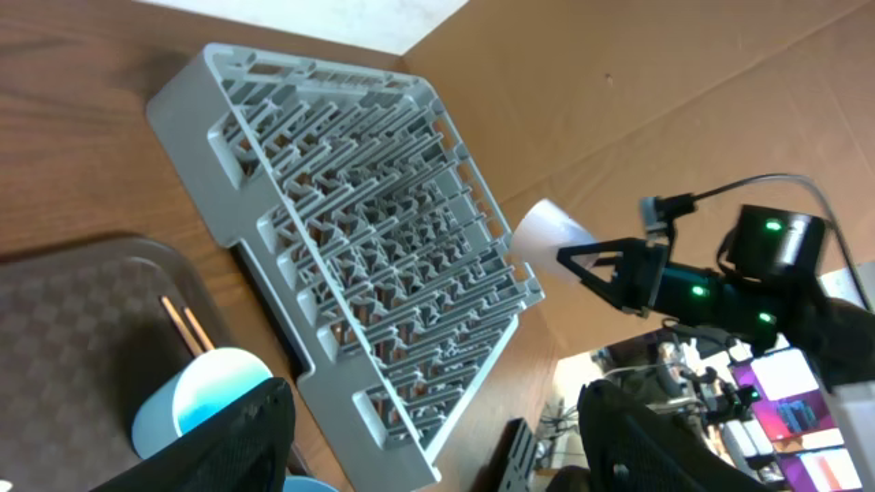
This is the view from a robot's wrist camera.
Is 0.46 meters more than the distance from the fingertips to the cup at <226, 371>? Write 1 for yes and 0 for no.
1
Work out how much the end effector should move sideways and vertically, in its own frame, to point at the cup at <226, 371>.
left by 0.155 meters; down by 0.149 meters
